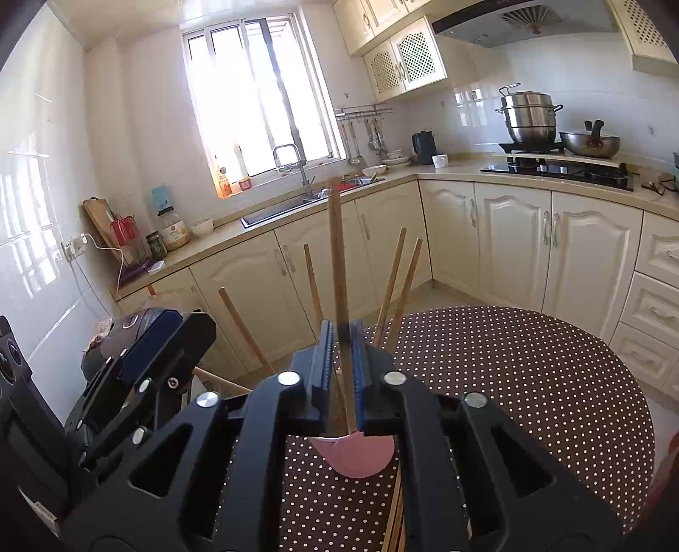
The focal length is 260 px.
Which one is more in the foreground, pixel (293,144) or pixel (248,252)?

Pixel (248,252)

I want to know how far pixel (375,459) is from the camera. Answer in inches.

Approx. 8.5 in

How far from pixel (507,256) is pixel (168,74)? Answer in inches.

Approx. 87.8 in

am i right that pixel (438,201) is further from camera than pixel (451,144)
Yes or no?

No

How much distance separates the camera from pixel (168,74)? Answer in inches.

Approx. 42.4 in

